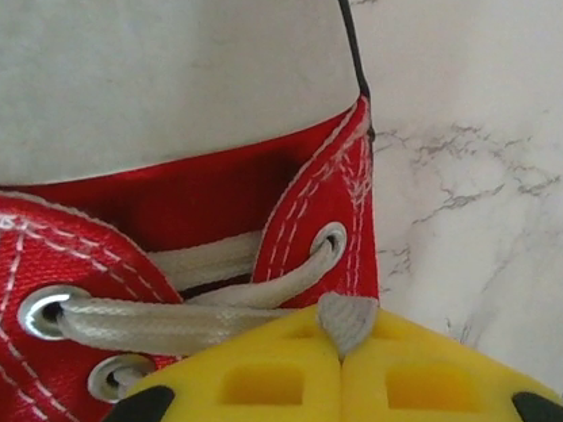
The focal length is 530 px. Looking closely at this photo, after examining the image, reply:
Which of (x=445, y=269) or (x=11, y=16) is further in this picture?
(x=445, y=269)

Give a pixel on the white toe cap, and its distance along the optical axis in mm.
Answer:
(111, 10), 65 mm

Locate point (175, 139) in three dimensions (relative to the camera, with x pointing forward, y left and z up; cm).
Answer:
(7.4, 1.4, 1.0)

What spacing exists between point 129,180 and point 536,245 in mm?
186

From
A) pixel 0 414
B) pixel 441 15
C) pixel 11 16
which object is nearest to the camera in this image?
pixel 11 16

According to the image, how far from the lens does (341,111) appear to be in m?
0.087

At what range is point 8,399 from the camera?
82 millimetres

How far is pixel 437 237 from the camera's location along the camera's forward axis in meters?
0.174

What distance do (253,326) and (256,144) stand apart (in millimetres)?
29

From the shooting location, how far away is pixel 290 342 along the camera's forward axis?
79 mm

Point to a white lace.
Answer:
[165, 323]

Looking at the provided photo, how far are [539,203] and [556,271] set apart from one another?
40 millimetres

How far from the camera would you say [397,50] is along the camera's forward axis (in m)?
0.146

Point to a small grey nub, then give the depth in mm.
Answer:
[347, 321], 82 mm

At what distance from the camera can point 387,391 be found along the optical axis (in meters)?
0.068

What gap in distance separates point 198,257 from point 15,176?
3.0 cm

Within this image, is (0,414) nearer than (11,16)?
No

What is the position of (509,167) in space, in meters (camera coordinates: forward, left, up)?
(0.188, -0.084, 0.016)

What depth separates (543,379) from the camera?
237 millimetres

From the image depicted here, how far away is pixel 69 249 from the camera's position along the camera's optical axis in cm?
7.3
